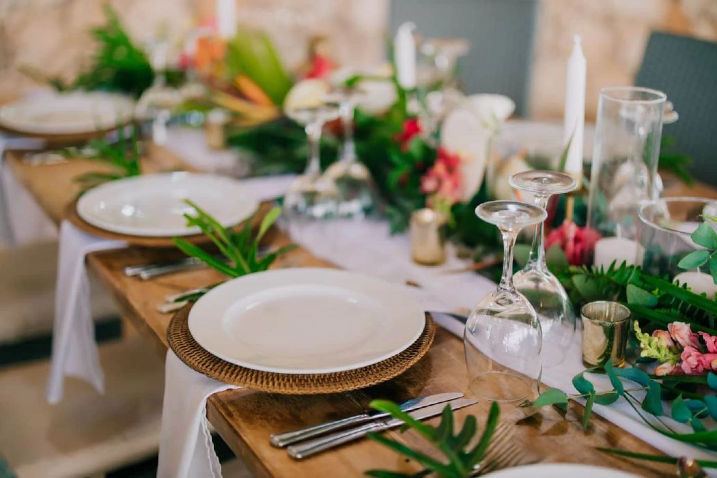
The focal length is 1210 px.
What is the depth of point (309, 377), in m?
1.279
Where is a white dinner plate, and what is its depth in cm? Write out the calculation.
Location: (307, 319)
Endpoints: (191, 322), (423, 319)
Size in pixels = sqrt((423 - 191)^2 + (322 - 319)^2) = 232 px
Actual size ≈ 27.2 cm
Distance from the camera = focal length * actual size / size in pixels = 1210 * 27.2 / 232 = 141.9 cm
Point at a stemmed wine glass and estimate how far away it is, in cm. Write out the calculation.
Location: (505, 318)
Endpoints: (499, 400), (510, 200)
Size in pixels = sqrt((510 - 499)^2 + (400 - 200)^2) = 200 px
Actual size ≈ 21.3 cm
Distance from the camera = focal length * actual size / size in pixels = 1210 * 21.3 / 200 = 128.9 cm
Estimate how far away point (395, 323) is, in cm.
138.7
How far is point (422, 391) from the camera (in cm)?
132.0
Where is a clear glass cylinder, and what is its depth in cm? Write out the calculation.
Location: (623, 168)
Endpoints: (606, 267), (634, 87)
Size in pixels = sqrt((634 - 606)^2 + (267 - 87)^2) = 182 px
Actual size ≈ 22.8 cm
Distance from the camera = focal length * actual size / size in pixels = 1210 * 22.8 / 182 = 151.6 cm
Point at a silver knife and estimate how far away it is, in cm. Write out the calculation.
Location: (356, 419)
Endpoints: (270, 441), (461, 393)
Size in pixels = sqrt((461 - 270)^2 + (441 - 393)^2) = 197 px
Actual size ≈ 20.3 cm
Distance from the camera = focal length * actual size / size in pixels = 1210 * 20.3 / 197 = 124.7 cm
